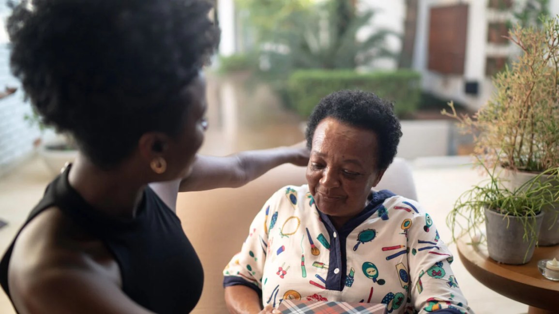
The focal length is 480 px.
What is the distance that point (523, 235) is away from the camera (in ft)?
4.56

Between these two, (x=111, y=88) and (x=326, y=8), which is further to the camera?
(x=326, y=8)

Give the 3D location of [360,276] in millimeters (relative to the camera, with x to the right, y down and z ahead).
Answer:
(208, 309, 1233)

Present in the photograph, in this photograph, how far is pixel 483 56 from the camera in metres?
6.43

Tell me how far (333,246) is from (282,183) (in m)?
0.43

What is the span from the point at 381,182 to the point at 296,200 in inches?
15.8

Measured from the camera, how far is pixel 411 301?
1256 millimetres

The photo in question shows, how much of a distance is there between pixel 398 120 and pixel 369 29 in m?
7.27

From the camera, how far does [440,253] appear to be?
1.22 metres

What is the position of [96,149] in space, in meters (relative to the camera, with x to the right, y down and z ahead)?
(-0.28, -0.01, 0.73)

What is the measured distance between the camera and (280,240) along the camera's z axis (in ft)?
4.42

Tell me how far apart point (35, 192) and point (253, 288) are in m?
3.25

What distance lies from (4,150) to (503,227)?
4563 mm

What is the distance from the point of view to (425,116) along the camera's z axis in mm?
6809

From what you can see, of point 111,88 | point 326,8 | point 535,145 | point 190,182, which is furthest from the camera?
point 326,8

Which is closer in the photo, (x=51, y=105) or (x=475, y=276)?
(x=51, y=105)

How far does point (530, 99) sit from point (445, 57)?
21.8 ft

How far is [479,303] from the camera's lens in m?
2.32

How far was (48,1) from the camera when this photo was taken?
2.23 ft

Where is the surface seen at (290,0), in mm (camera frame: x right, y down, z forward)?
(181, -2653, 8133)

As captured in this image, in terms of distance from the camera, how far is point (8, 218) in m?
3.42

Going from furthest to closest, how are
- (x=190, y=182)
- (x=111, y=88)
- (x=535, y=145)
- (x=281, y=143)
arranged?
(x=281, y=143)
(x=535, y=145)
(x=190, y=182)
(x=111, y=88)

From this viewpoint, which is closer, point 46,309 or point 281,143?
point 46,309
